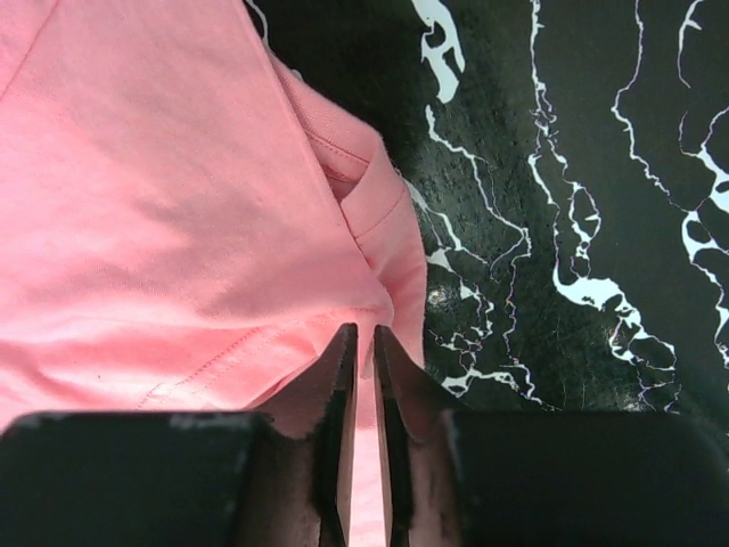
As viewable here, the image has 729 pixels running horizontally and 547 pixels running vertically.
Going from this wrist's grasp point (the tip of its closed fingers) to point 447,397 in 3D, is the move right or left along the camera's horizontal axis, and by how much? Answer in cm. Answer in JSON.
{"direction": "right", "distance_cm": 1.7}

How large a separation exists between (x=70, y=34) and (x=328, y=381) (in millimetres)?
132

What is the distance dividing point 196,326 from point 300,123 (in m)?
0.085

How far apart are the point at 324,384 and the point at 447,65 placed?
11.7 cm

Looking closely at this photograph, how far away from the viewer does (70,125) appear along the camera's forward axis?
0.471 feet

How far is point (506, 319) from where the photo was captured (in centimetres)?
19.8

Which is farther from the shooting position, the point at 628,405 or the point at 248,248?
the point at 628,405

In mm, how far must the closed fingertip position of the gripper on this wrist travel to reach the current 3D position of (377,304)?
17

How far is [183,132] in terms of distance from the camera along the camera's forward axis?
14.6 cm

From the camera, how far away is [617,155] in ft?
0.551

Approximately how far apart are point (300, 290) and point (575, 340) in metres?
0.130

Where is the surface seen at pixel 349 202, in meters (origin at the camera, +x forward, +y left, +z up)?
(0.155, 0.007, 0.026)

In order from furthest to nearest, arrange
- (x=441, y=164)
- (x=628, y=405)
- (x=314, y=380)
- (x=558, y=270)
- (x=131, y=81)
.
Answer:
1. (x=628, y=405)
2. (x=558, y=270)
3. (x=441, y=164)
4. (x=131, y=81)
5. (x=314, y=380)

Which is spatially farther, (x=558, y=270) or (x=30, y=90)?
(x=558, y=270)

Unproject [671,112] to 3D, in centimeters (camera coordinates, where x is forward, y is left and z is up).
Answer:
(16.2, -11.1, 6.1)

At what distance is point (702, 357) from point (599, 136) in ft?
0.419

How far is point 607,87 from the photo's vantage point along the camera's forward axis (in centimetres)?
15.7

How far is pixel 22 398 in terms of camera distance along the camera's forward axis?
0.185 m

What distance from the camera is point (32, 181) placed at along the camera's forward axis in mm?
150

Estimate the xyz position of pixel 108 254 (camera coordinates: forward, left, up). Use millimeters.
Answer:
(159, 93, 9)

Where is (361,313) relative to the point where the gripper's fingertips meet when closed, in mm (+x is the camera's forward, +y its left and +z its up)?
(15, 1, 6)

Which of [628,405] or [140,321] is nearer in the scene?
[140,321]

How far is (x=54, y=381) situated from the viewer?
0.182 meters

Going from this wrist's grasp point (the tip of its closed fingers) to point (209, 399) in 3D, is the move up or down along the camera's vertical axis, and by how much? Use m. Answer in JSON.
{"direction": "down", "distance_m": 0.032}

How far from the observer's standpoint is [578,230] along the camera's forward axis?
0.594 feet

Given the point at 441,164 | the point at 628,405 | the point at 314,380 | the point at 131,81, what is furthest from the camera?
the point at 628,405

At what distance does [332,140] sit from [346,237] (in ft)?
0.110
